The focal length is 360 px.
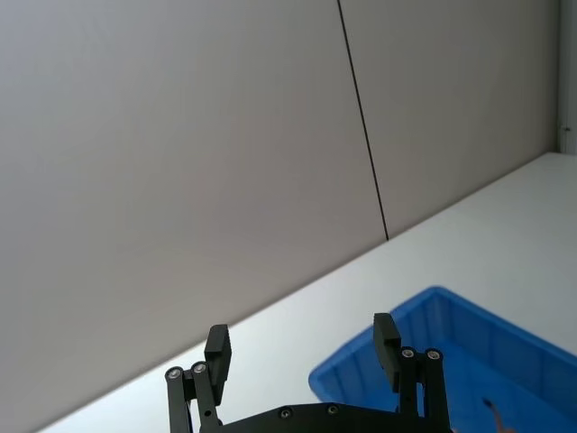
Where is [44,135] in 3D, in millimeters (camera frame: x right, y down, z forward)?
(-269, -83, 385)

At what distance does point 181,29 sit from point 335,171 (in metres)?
0.287

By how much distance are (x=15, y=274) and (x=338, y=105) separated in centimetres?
46.8

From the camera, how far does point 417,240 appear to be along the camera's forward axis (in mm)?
606

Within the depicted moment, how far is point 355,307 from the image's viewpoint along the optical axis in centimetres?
50.6

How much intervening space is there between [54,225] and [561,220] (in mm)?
708

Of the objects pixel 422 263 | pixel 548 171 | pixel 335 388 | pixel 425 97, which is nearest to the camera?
pixel 335 388

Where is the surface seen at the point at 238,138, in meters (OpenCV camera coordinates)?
(-0.069, -0.098, 0.476)

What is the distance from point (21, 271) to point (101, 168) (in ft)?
0.500

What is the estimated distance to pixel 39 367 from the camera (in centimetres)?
44.8

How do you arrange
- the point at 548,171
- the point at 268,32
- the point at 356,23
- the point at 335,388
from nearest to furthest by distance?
the point at 335,388, the point at 268,32, the point at 356,23, the point at 548,171

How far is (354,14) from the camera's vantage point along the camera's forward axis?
0.495 meters

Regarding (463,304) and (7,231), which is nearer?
(463,304)

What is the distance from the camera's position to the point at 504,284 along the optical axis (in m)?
0.464

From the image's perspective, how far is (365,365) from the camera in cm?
36.0

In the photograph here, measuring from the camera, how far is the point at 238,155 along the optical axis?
483mm

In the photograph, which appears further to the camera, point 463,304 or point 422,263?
point 422,263

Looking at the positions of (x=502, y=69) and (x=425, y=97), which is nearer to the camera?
(x=425, y=97)

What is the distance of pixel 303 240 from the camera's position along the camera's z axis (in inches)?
22.24

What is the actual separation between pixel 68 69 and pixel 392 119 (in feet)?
1.467

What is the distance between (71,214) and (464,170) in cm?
64.8

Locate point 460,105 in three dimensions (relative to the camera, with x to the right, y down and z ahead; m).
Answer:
(0.299, -0.185, 0.621)

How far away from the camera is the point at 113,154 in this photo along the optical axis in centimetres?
41.9
